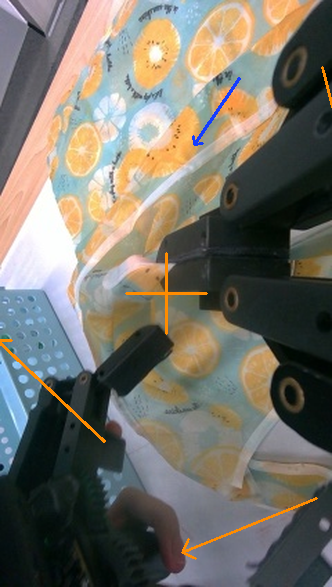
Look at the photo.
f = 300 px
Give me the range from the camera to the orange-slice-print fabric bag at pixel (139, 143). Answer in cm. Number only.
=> 25.8
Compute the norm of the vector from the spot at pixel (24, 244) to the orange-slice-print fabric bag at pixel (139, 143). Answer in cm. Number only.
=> 21.4
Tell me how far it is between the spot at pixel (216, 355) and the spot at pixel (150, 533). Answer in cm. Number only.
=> 12.0
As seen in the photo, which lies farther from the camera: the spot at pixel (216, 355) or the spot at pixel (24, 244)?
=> spot at pixel (24, 244)
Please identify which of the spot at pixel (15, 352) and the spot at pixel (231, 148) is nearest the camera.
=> spot at pixel (231, 148)
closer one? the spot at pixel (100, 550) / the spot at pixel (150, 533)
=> spot at pixel (100, 550)
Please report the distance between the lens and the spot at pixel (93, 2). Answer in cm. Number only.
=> 30.6
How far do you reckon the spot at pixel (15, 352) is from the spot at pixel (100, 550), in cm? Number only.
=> 21.8
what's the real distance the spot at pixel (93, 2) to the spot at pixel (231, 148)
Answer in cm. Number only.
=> 25.7
